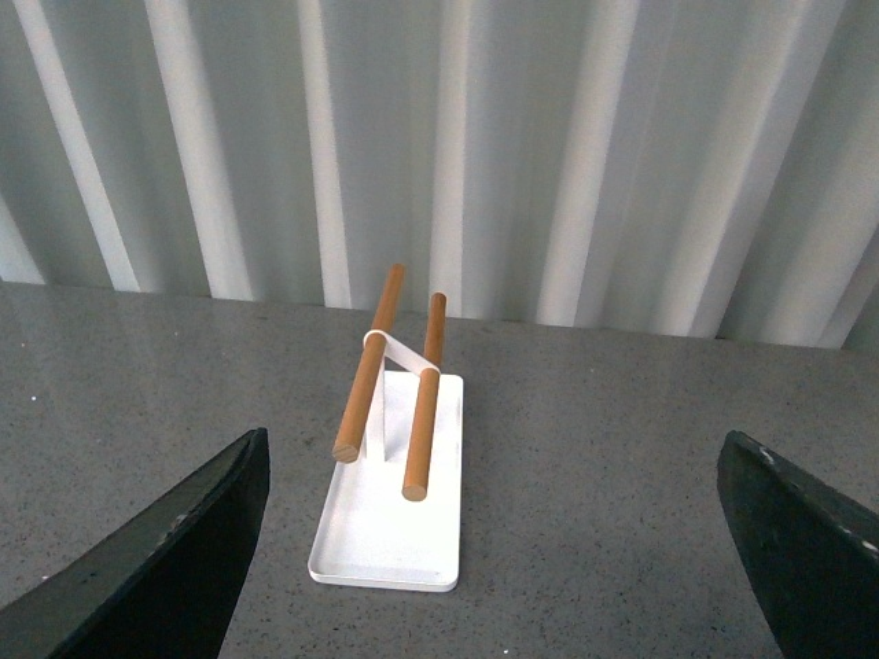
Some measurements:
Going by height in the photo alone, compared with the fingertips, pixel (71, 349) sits higher.
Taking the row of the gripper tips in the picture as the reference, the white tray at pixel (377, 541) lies below it.
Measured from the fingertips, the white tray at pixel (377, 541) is 0.345 m away.
